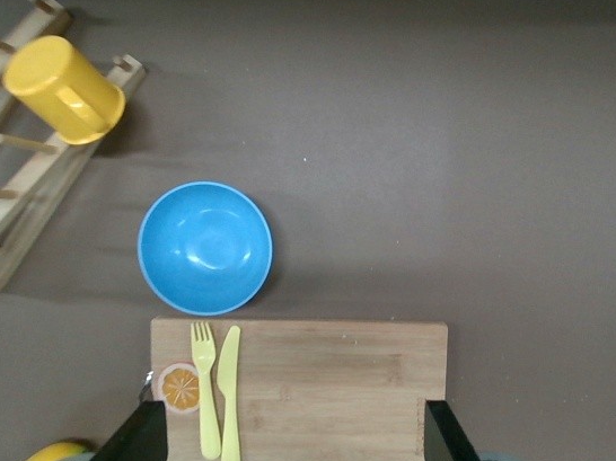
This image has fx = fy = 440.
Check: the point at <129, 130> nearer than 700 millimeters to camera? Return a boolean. True
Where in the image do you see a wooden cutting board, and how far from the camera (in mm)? <333, 397>, 482 millimeters
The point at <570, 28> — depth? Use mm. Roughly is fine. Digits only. 475
